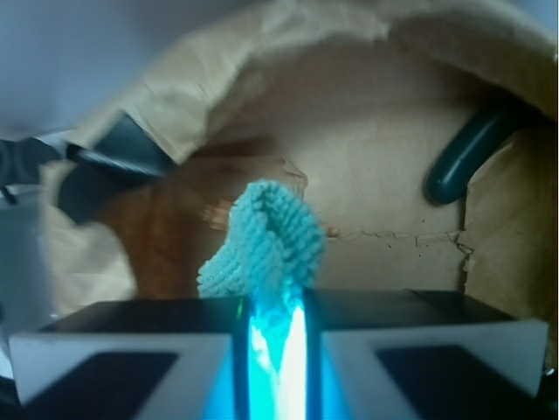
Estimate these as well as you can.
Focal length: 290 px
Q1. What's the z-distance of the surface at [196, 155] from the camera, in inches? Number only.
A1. 7.8

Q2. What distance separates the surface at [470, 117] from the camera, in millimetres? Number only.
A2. 162

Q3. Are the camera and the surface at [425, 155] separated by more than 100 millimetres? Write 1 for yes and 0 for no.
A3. 1

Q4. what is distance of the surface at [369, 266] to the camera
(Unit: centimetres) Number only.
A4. 18.9

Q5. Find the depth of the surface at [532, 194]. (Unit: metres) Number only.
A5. 0.159

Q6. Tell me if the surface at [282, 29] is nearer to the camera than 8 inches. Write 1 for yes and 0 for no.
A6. 1

